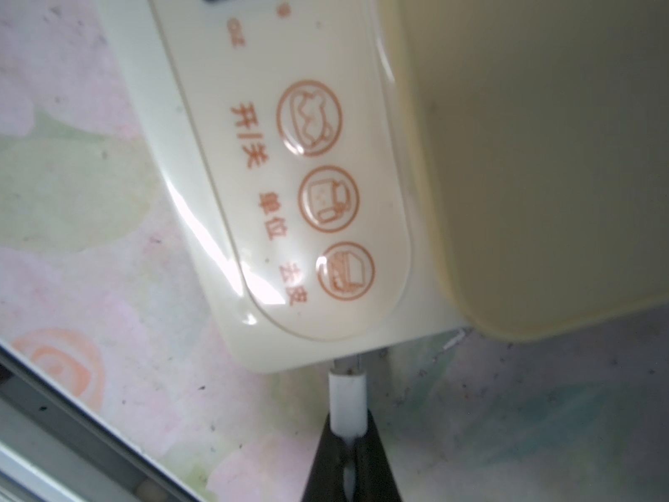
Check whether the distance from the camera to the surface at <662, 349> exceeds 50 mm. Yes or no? Yes.
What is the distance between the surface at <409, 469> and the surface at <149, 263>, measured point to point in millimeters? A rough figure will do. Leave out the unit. 107
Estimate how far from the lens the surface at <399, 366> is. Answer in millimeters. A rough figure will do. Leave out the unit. 89
